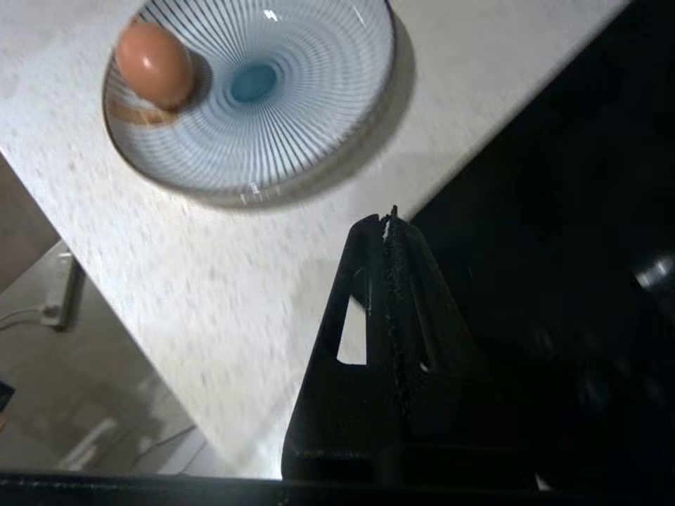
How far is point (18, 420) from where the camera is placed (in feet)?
3.67

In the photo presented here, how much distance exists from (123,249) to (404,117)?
178 mm

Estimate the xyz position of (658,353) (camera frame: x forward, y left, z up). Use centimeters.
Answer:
(18.4, -13.2, -4.2)

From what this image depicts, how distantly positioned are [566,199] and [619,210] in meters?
0.02

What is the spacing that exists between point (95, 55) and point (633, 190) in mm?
348

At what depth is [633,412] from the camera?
0.18m

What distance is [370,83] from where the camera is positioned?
257mm

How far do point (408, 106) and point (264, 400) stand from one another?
174mm

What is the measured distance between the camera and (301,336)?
0.733 ft

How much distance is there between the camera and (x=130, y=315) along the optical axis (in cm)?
24.8

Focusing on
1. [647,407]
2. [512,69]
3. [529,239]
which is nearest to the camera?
[647,407]

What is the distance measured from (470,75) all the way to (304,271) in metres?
0.14

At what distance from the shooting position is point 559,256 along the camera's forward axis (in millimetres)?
206

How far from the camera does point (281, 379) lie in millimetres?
218

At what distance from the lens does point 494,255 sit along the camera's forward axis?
8.34 inches

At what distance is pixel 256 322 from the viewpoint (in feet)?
0.76

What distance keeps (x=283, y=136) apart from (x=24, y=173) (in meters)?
0.18

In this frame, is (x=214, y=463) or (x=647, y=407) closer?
(x=647, y=407)

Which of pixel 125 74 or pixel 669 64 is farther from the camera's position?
pixel 125 74

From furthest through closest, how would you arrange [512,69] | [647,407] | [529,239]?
[512,69], [529,239], [647,407]

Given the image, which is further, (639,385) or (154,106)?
(154,106)

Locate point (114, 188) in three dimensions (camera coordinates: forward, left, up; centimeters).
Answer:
(27.8, 13.7, 3.9)

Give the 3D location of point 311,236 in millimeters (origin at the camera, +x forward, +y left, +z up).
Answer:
(240, 13, 8)
